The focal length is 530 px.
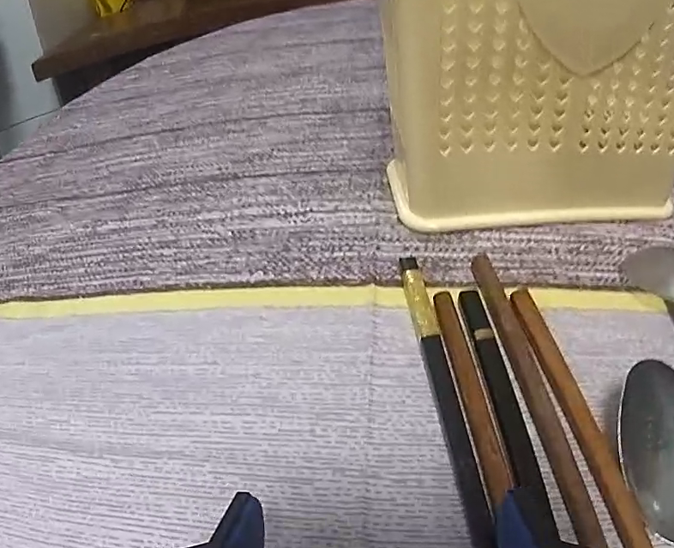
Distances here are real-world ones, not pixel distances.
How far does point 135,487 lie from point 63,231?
167 mm

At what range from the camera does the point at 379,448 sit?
0.14 m

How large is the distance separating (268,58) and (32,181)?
218mm

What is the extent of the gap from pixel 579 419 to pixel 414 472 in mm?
51

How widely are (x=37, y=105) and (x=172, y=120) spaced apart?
0.69m

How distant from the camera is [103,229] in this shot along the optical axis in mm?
250

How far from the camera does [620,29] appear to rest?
0.504 ft

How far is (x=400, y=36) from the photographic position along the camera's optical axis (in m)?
0.17

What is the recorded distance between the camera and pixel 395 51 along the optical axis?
0.575ft

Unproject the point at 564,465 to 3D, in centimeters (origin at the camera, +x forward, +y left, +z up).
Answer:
(12.7, -6.2, -5.1)

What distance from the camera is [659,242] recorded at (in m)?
0.20

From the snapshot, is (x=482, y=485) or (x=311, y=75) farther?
(x=311, y=75)

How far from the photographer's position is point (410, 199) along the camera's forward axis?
0.702 feet

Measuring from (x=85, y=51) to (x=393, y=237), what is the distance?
0.75 metres

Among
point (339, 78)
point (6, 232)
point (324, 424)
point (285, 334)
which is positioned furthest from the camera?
point (339, 78)

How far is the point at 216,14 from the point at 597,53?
2.277 feet

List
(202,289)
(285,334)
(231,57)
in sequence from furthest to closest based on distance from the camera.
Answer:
(231,57), (202,289), (285,334)

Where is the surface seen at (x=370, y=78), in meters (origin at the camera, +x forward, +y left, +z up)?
(0.358, -0.021, 0.140)

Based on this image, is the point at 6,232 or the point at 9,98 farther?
the point at 9,98

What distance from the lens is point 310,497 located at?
5.21 inches

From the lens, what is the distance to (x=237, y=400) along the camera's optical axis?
0.528 feet

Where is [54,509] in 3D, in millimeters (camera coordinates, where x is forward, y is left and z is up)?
(135, 90, -69)

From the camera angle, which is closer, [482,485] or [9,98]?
[482,485]
